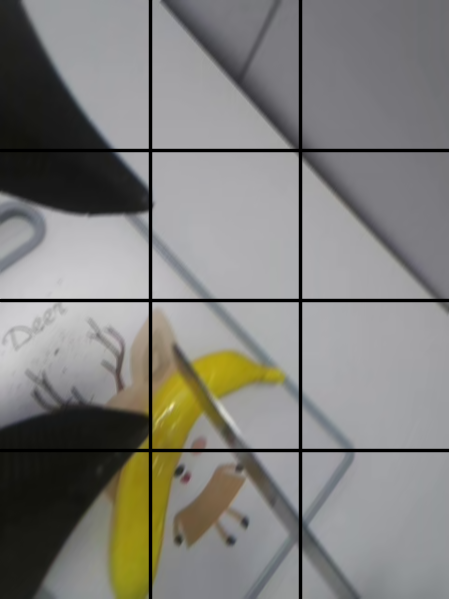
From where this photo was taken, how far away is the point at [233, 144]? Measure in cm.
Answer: roughly 41.8 cm
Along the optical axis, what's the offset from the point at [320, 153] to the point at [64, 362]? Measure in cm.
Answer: roughly -10.3 cm
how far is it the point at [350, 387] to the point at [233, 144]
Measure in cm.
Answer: roughly 24.2 cm
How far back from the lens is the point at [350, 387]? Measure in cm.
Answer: roughly 40.8 cm
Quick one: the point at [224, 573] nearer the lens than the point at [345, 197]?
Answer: yes
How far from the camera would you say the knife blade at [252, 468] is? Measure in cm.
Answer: roughly 35.9 cm
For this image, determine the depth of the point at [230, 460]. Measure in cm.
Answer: roughly 35.7 cm
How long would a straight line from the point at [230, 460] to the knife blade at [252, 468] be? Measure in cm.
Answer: roughly 1.8 cm
